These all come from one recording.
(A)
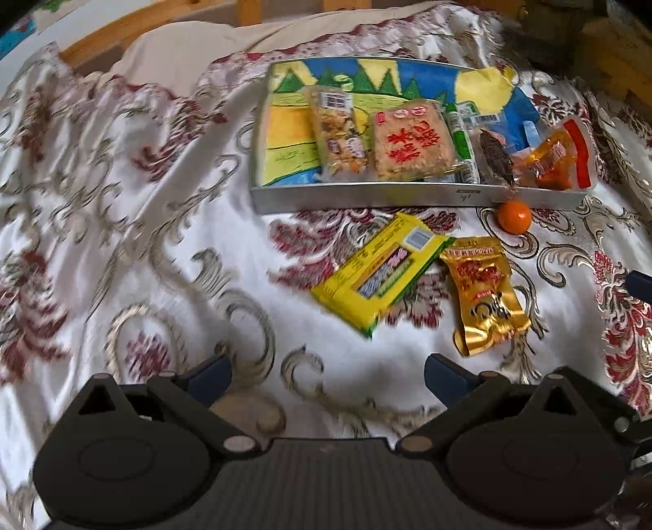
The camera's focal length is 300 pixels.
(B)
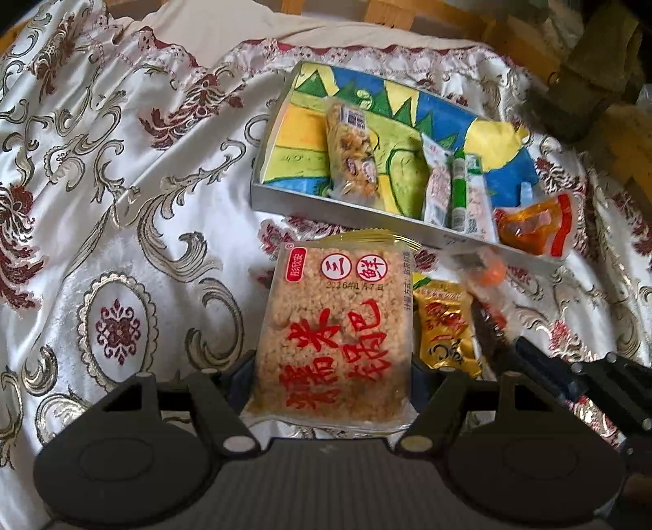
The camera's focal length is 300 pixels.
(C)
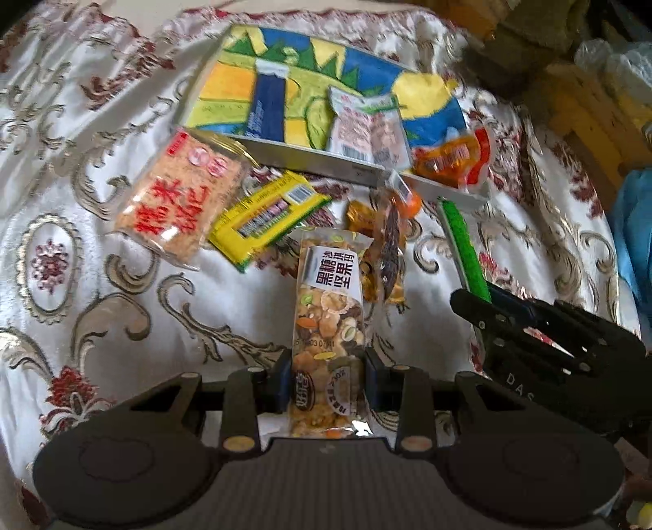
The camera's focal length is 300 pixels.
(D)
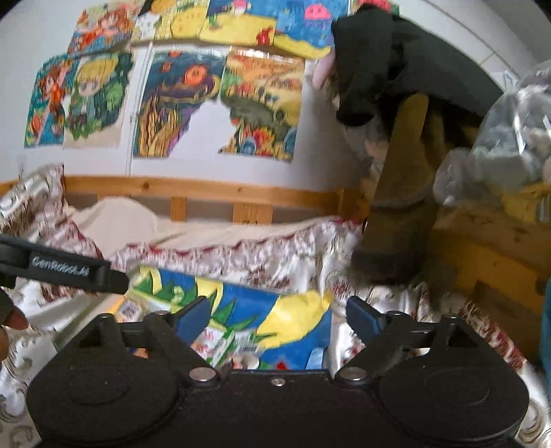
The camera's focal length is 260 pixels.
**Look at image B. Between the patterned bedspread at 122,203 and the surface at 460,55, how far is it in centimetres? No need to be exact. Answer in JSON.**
{"value_cm": 68}

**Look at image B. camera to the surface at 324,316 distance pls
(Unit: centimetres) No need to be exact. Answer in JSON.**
{"value_cm": 14}

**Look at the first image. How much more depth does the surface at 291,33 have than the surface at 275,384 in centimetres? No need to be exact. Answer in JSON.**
{"value_cm": 25}

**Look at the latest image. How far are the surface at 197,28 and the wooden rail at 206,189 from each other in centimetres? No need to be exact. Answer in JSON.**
{"value_cm": 58}

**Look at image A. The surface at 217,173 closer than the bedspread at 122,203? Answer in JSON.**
{"value": false}

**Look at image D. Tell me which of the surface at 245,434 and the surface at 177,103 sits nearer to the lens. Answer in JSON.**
{"value": "surface at 245,434"}

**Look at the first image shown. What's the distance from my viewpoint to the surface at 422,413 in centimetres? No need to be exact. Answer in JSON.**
{"value_cm": 17}

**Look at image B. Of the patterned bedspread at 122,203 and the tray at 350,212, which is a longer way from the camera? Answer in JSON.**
{"value": "tray"}

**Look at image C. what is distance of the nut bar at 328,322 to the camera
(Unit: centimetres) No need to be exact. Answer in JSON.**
{"value_cm": 15}

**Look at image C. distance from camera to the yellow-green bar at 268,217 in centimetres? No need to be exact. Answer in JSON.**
{"value_cm": 24}

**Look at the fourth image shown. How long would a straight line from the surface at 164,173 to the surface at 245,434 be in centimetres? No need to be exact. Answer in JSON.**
{"value_cm": 84}

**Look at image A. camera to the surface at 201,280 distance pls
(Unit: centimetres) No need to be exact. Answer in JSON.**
{"value_cm": 22}

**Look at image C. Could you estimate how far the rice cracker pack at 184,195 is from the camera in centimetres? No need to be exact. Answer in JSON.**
{"value_cm": 21}

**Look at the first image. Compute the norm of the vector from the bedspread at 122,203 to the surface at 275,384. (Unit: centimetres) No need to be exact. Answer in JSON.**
{"value_cm": 23}

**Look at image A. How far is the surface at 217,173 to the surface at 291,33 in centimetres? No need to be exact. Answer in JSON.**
{"value_cm": 40}

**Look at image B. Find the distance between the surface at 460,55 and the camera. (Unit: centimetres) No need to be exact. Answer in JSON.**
{"value_cm": 47}

